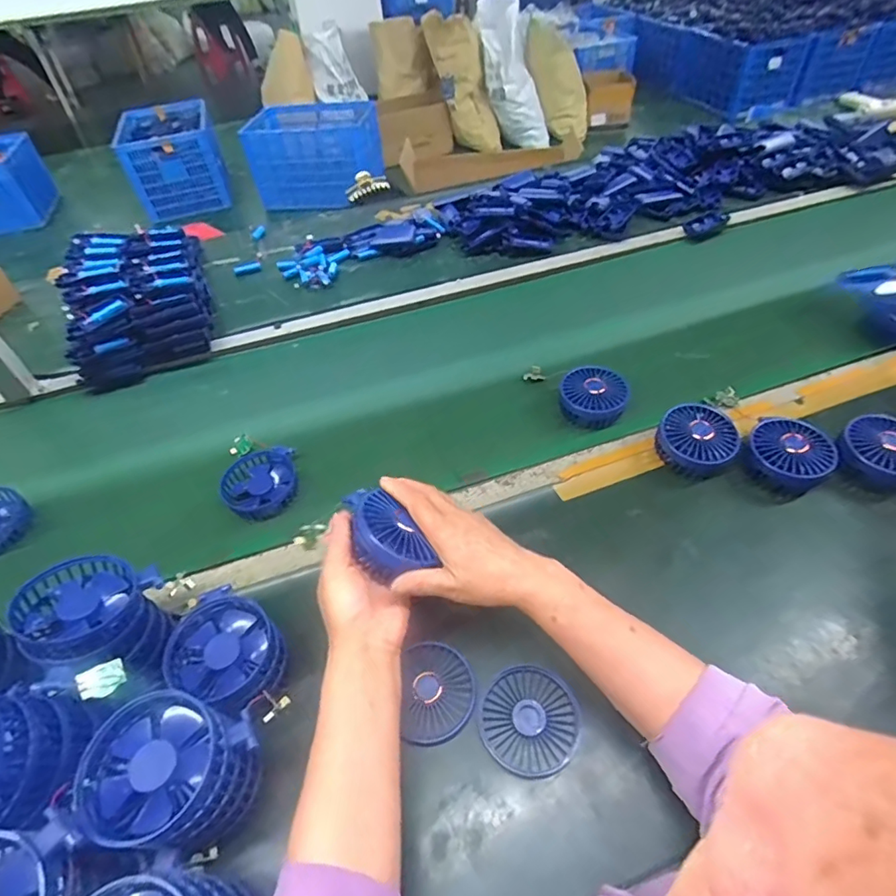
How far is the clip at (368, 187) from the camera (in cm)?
129.7
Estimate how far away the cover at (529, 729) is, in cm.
46.9
